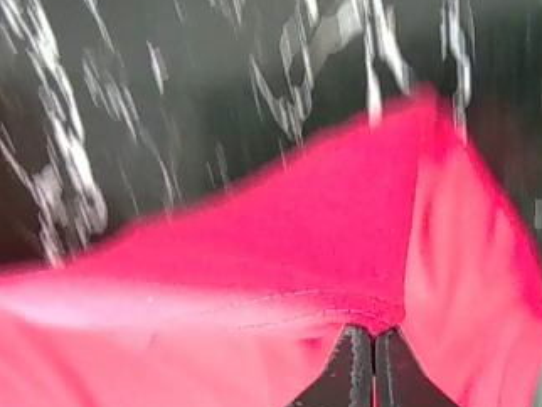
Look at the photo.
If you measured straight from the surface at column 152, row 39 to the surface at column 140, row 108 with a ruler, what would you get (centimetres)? 4.0
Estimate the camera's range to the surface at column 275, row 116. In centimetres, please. 35.9
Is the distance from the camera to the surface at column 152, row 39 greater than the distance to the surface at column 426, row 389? Yes
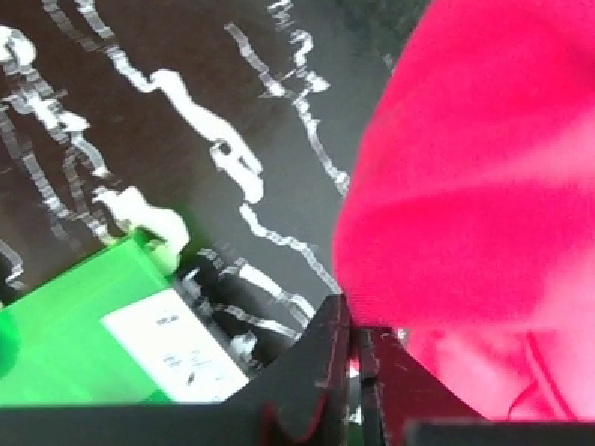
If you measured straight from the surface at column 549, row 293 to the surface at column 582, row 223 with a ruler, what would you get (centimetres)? 1.6
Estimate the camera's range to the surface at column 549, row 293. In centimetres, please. 11.6
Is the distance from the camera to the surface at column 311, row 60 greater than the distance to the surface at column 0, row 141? No
